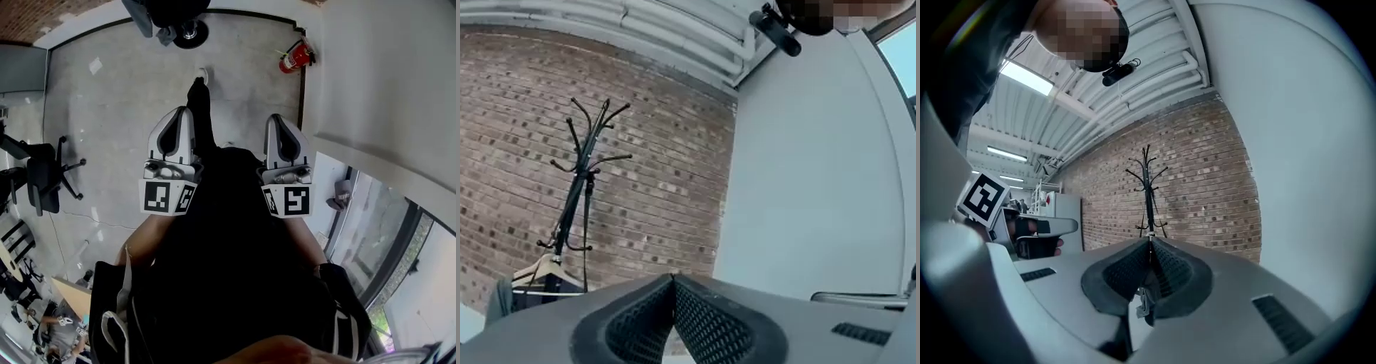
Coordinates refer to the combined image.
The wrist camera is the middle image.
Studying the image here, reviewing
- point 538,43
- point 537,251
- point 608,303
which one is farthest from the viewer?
point 538,43

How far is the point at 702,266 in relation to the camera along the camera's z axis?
3.788ft

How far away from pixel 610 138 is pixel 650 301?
1149 mm

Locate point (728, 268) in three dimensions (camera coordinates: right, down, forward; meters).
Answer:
(0.271, 0.558, 1.076)

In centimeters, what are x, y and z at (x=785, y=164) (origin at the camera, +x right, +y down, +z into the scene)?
(56.7, -10.1, 98.2)

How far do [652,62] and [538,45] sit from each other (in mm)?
968

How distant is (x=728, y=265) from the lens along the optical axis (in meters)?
1.08

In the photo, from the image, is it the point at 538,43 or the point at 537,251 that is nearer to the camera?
the point at 537,251

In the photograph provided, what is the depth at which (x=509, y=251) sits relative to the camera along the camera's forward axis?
678 mm

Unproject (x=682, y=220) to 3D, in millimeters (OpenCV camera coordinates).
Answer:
(-33, 254, 1161)

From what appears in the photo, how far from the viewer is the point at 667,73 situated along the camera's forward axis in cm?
136.2

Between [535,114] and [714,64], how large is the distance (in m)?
1.34

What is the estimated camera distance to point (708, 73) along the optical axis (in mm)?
1560

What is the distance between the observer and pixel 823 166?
0.77m

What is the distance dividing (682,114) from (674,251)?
1000mm

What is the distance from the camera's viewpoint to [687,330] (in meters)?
0.08

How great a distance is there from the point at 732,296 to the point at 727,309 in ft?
0.04

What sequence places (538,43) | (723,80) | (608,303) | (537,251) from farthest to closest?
(723,80), (538,43), (537,251), (608,303)

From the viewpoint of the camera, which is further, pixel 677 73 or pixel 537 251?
pixel 677 73

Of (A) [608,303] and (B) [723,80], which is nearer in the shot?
(A) [608,303]

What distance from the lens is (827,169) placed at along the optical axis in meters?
0.74

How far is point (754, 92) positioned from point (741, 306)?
1.69m

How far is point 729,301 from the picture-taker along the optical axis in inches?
2.58
